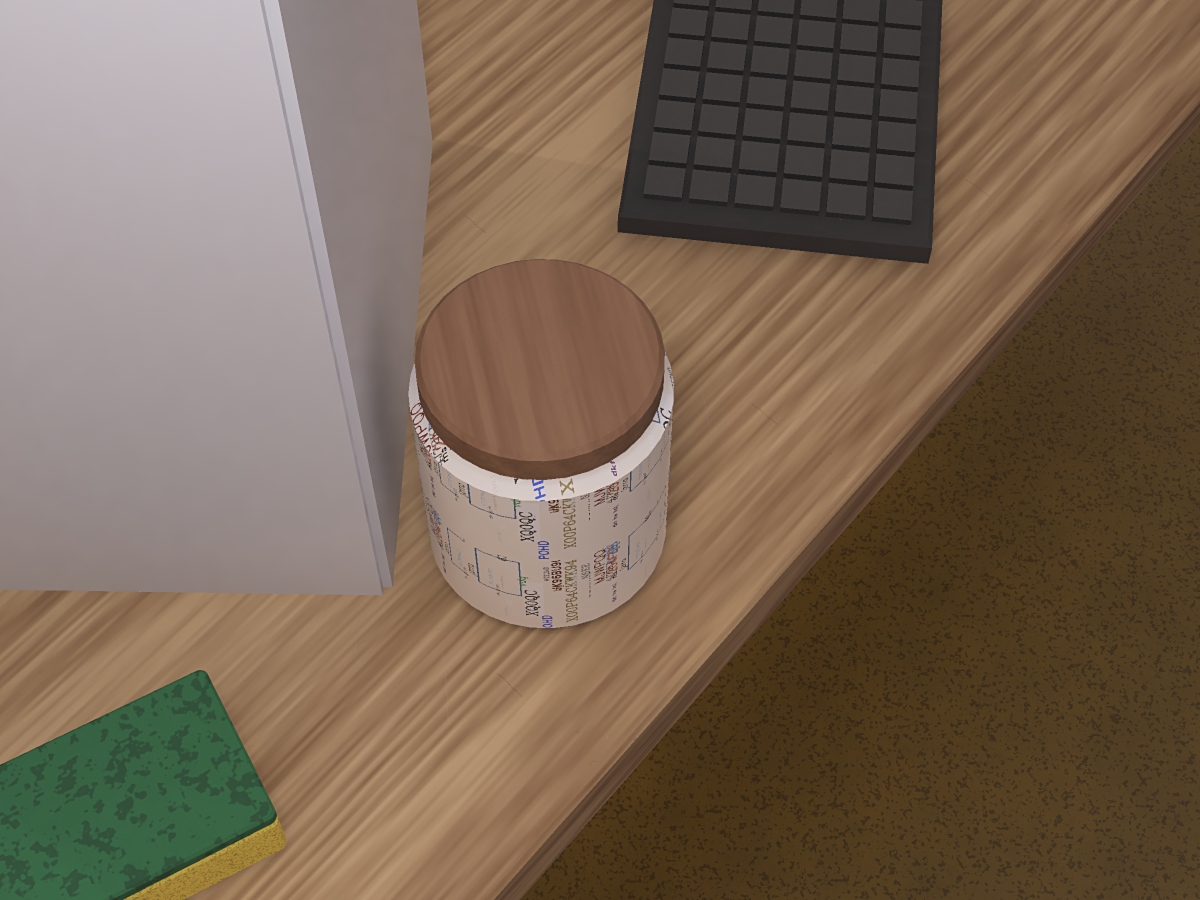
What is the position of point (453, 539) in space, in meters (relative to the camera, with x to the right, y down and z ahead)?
(-0.051, 0.031, 0.633)

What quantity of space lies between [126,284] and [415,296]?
0.739 feet

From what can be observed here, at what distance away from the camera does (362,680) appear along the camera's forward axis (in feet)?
2.151

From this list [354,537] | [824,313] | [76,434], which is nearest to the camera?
[76,434]

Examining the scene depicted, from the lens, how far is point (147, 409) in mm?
575

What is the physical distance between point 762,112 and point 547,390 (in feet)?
0.821

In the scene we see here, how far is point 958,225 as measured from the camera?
30.40 inches

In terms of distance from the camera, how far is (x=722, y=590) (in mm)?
676

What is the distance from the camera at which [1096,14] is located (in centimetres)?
84.2

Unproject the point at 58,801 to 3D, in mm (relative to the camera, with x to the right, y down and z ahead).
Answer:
(-177, 115, 599)

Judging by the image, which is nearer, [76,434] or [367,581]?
[76,434]

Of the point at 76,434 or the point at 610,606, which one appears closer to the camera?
the point at 76,434

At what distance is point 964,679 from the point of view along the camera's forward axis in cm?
134.1

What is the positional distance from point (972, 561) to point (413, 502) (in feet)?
2.580

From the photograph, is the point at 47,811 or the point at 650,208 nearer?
the point at 47,811

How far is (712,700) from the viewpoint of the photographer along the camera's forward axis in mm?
1331

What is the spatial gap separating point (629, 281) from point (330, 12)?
26.3cm

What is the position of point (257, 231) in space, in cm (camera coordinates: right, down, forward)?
(-9.4, -6.0, 50.2)

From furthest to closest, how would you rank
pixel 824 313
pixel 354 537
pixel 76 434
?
1. pixel 824 313
2. pixel 354 537
3. pixel 76 434

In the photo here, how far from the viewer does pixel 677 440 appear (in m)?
0.712

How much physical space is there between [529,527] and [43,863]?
190 millimetres

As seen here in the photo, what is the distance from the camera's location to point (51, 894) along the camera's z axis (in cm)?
58.1

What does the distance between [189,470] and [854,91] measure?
34.9cm
